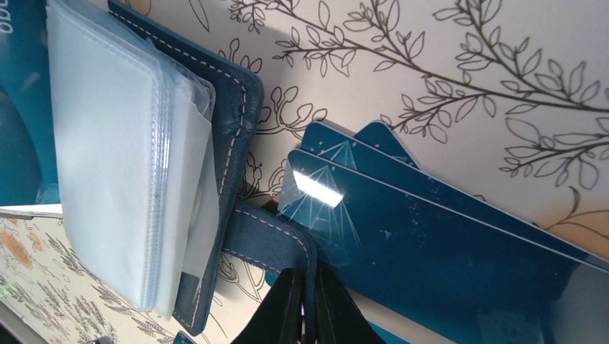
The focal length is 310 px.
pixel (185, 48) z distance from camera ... 7.9 cm
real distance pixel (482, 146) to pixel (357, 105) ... 2.8 cm
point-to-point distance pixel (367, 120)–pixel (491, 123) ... 2.6 cm
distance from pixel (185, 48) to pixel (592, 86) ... 8.6 cm
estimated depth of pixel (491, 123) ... 6.2 cm
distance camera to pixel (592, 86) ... 5.3 cm
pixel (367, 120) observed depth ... 7.3 cm
